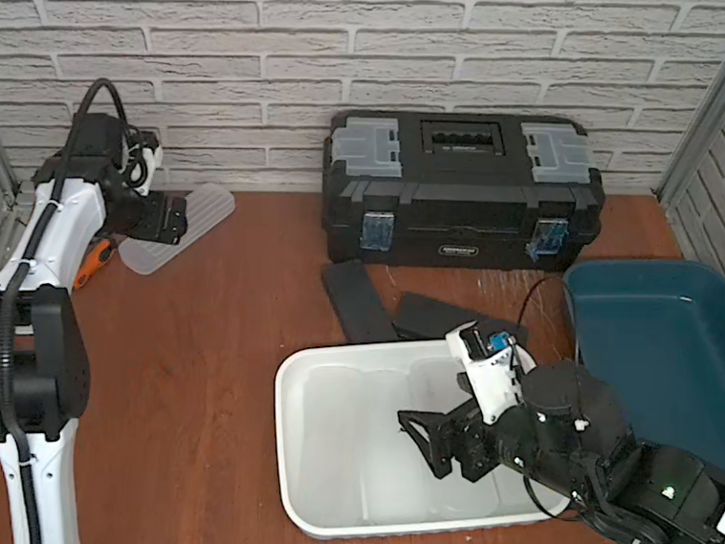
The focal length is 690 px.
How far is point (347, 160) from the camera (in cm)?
102.7
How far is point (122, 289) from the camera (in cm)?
110.8
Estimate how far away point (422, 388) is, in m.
0.950
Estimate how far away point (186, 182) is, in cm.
126.6
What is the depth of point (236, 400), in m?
0.980
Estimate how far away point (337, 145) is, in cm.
105.7
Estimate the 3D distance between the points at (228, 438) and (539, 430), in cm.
49.5
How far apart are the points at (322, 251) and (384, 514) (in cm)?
43.1
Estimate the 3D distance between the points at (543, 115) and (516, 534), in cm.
67.5
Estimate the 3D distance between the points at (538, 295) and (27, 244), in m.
0.774
